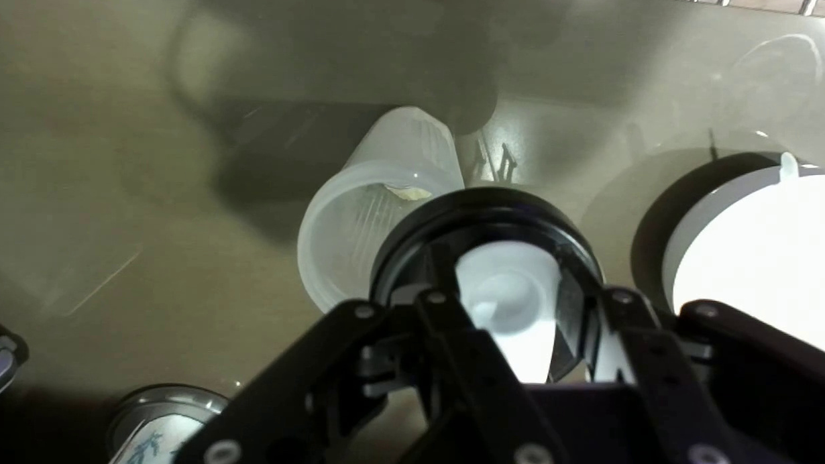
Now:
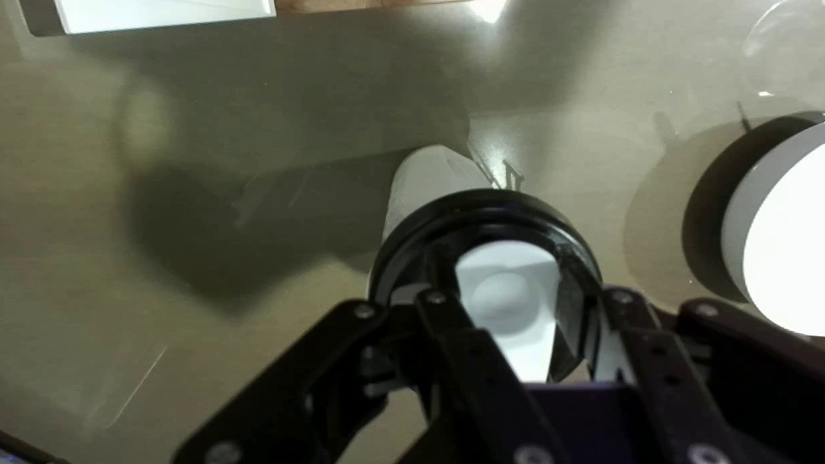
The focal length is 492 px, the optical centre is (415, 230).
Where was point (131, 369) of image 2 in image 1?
[94, 264]
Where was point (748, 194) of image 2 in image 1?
[696, 218]
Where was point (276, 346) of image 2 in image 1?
[232, 272]
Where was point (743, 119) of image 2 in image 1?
[712, 147]
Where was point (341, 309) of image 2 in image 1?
on the gripper
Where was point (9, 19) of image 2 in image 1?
out of view
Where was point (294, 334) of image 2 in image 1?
[252, 264]
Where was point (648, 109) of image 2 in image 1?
[624, 118]
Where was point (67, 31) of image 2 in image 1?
out of view
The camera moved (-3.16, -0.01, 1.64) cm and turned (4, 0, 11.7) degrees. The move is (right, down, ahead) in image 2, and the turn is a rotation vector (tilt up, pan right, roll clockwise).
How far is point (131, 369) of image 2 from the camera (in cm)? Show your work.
Match in image 1: (94, 264)
Lens distortion: small
With the camera's turn undone = (94, 264) rotated by (-4, 0, -11.7) degrees = (107, 364)
Parallax in x = 107 − 131 = -24 px
Pixels from centre = 107 − 415 = -308 px
Depth = (focal length × move right − pixels from centre × move ahead) ÷ parallax = (492 × (-3.16) − (-308) × 1.64) ÷ (-24) = (-1554.72 − (-505.12)) ÷ (-24) = -1049.6 ÷ (-24) = 43.7 cm
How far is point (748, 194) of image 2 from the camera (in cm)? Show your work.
Match in image 1: (696, 218)
Lens distortion: small
With the camera's turn undone = (696, 218) rotated by (-4, 0, -11.7) degrees = (690, 196)
Parallax in x = 690 − 748 = -58 px
Pixels from centre = 690 − 415 = 275 px
Depth = (focal length × move right − pixels from centre × move ahead) ÷ parallax = (492 × (-3.16) − 275 × 1.64) ÷ (-58) = (-1554.72 − 451) ÷ (-58) = -2005.72 ÷ (-58) = 34.6 cm
